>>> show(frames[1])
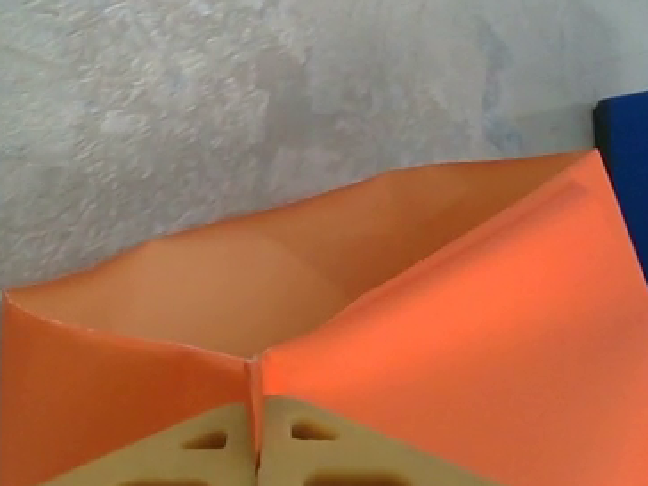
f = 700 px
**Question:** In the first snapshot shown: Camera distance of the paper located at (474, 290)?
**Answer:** 14.8 centimetres, roughly.

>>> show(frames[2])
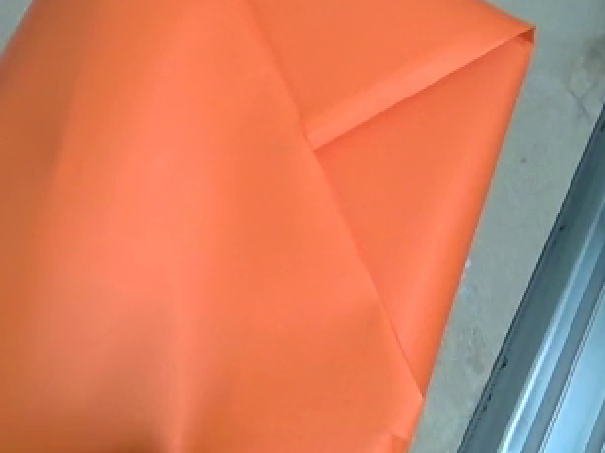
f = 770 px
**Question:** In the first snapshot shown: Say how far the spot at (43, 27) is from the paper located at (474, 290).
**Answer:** Roughly 10.6 centimetres in a straight line.

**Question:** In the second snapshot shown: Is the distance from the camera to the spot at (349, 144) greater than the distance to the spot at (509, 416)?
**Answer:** nope

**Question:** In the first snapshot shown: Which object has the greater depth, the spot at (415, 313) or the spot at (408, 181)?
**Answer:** The spot at (408, 181) is deeper.

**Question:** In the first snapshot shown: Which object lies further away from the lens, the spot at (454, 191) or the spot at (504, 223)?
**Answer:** Probably the spot at (454, 191).

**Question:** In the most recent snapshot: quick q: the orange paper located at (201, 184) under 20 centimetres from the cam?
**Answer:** yep

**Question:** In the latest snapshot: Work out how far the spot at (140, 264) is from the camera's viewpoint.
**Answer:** Roughly 9.0 centimetres from the viewpoint.

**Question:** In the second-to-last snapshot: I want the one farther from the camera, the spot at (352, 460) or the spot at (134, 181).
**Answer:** The spot at (134, 181) is more distant.

